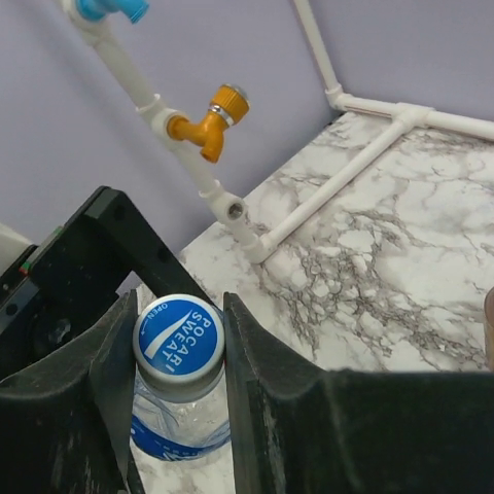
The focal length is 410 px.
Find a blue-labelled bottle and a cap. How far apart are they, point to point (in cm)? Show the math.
Blue-labelled bottle: pixel (189, 359), depth: about 12.1 cm
Cap: pixel (180, 329), depth: about 12.5 cm
Difference across the image: about 0.9 cm
Depth difference = 12.5 - 12.1 = 0.4 cm
Straight-line distance = sqrt(difference across the image^2 + depth difference^2) = sqrt(0.9^2 + 0.4^2) = 1.0 cm
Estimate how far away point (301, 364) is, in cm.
8.1
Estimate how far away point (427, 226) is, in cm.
56.0
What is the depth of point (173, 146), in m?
0.502
